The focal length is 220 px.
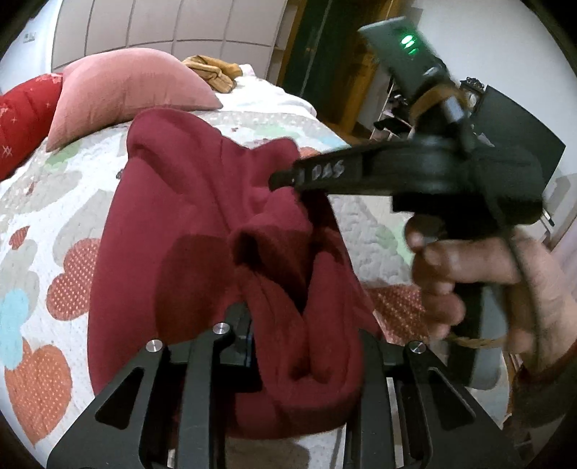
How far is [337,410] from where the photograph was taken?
0.052m

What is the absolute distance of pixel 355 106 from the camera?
213.2cm

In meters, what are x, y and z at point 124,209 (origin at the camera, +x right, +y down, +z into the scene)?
(-0.105, -0.017, 0.116)

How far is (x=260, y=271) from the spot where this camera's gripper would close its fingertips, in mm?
31

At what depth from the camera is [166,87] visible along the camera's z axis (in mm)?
343

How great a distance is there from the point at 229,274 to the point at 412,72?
0.444ft

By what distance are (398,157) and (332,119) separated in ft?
9.669

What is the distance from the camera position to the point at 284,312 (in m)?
0.089

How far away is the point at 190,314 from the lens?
98mm

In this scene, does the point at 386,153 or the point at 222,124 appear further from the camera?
the point at 222,124

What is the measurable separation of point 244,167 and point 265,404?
0.543 ft

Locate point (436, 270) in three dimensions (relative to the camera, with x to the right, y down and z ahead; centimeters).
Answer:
(7.6, 1.7, 9.2)

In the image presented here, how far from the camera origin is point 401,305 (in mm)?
194

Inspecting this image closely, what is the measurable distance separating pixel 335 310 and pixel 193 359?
5.9cm

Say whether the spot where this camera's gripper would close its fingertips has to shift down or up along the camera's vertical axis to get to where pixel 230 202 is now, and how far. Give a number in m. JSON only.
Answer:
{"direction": "up", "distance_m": 0.058}

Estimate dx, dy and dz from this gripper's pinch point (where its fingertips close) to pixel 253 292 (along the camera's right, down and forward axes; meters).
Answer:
(-0.014, -0.009, -0.034)

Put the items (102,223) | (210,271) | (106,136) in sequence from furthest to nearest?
(106,136) → (102,223) → (210,271)

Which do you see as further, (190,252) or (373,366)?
(190,252)

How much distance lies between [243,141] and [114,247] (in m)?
0.298

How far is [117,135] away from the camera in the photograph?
11.27 inches

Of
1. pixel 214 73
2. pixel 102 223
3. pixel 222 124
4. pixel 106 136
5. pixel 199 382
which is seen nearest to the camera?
pixel 199 382

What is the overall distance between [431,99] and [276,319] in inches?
4.39

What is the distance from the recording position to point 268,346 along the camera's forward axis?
75mm

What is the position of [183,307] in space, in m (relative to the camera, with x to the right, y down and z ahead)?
(-0.051, 0.035, 0.098)

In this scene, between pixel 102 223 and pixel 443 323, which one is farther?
pixel 102 223

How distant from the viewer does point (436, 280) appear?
9.5 cm

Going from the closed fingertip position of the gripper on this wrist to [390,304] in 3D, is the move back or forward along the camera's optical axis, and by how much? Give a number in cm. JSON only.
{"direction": "forward", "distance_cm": 6.1}
